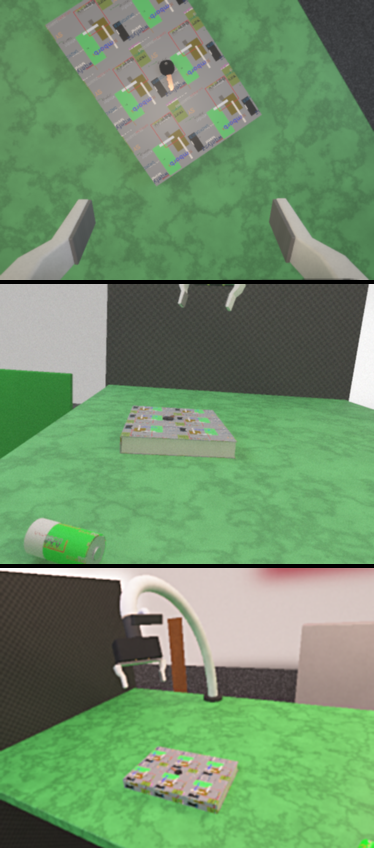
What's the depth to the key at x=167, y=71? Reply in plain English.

It's roughly 13.3 inches from the lens.

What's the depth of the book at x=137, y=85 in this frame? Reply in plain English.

The book at x=137, y=85 sits about 13.4 inches away.

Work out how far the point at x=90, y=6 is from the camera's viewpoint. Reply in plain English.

13.1 inches.

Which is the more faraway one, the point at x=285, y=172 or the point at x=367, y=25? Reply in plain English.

That would be the point at x=367, y=25.

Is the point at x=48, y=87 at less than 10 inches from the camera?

No

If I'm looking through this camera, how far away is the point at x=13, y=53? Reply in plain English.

13.9 inches from the camera.

